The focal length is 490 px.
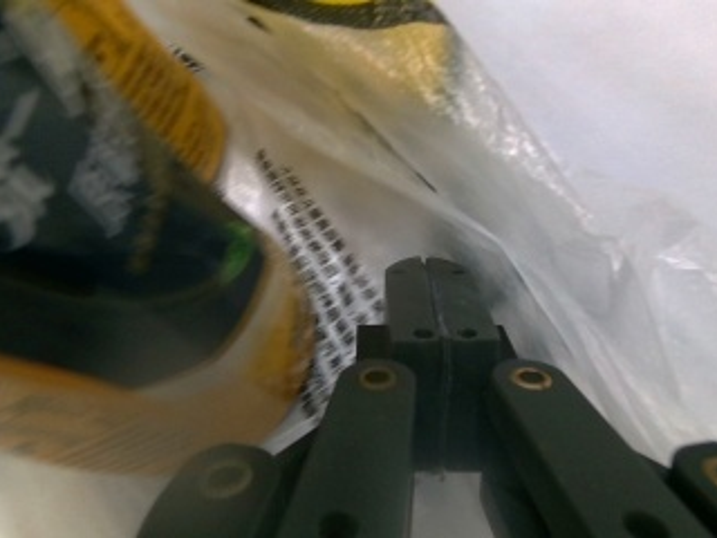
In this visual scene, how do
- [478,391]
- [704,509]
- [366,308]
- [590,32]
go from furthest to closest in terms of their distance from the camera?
[590,32], [366,308], [478,391], [704,509]

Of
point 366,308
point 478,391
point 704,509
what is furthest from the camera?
point 366,308

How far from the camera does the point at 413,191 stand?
0.122 meters

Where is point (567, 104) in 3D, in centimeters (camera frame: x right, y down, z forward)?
(5.9, -4.6, 13.4)

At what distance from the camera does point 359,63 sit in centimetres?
14.3

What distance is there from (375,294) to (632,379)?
0.182ft

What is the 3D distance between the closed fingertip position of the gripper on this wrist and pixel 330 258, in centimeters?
2.3

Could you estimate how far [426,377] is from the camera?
0.080 m

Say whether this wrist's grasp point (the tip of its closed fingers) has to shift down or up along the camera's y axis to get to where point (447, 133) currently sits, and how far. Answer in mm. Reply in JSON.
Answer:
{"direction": "up", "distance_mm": 41}

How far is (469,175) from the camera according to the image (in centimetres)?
11.9

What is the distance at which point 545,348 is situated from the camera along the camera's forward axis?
0.101 m

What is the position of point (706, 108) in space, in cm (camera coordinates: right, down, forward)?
(9.0, -4.1, 12.1)

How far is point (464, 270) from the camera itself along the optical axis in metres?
0.104

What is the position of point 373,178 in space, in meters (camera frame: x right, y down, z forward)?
(0.004, -0.023, 0.126)

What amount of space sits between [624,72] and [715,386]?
0.089 m

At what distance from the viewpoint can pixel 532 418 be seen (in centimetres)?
6.1

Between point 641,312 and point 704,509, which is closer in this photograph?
point 704,509

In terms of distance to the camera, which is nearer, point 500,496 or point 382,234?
point 500,496

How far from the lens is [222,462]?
0.058 meters

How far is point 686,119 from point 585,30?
40 mm

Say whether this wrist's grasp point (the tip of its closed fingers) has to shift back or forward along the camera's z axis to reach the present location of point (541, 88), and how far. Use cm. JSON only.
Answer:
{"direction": "forward", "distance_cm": 2.6}

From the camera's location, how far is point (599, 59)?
0.135 m

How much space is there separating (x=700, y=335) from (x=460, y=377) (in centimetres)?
4.9

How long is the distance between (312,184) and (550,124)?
0.066 metres

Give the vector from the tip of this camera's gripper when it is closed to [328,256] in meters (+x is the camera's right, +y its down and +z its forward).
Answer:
(-0.021, -0.009, 0.006)

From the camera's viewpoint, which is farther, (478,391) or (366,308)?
(366,308)
